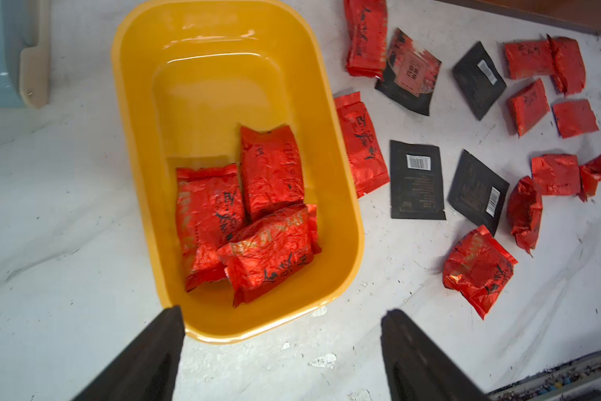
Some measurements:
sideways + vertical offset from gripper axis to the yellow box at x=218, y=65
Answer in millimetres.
You'd move 67 millimetres left and 54 millimetres up.

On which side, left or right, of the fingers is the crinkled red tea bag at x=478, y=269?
My answer: right.

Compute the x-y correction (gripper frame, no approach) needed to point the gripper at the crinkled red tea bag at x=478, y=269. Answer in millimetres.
You'd move 223 millimetres right and 147 millimetres down.

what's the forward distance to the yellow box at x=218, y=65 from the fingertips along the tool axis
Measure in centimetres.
About 22.5 centimetres.

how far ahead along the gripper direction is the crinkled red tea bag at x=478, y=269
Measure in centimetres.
Estimated 16.8 centimetres.

